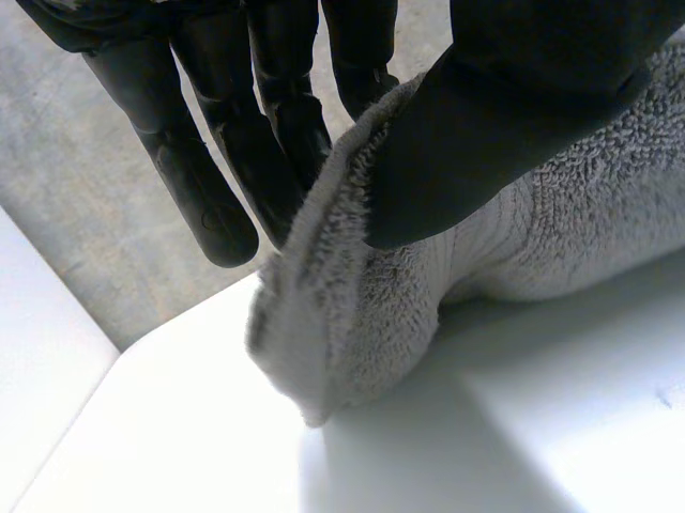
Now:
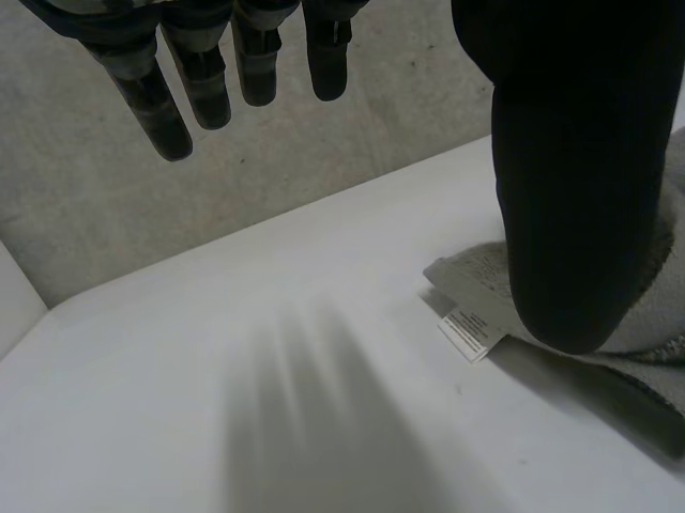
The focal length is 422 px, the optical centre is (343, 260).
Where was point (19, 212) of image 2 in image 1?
[82, 258]
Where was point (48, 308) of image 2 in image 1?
[120, 351]
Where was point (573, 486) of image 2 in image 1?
out of view
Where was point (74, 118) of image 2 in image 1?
[123, 156]
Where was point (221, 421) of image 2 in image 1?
[327, 462]
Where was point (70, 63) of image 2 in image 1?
[113, 102]
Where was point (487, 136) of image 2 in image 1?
hidden
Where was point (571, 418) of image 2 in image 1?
out of view
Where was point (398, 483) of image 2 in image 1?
out of view
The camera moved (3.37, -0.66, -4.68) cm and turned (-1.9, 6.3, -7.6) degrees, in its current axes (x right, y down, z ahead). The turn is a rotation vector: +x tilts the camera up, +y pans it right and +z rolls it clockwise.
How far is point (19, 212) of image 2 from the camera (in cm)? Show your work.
In image 1: (82, 258)
Lens distortion: small
Without the rotation = (82, 258) rotated by (1.9, -6.3, 7.6) degrees = (16, 203)
Shift in y = 203 - 212 = -9 px, too small to triangulate
Depth by eye: about 59.5 cm
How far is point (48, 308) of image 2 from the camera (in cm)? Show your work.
In image 1: (120, 351)
Lens distortion: small
Without the rotation = (120, 351) rotated by (1.9, -6.3, 7.6) degrees = (48, 307)
Shift in y = 307 - 308 = -1 px, too small to triangulate
Depth by eye: about 64.4 cm
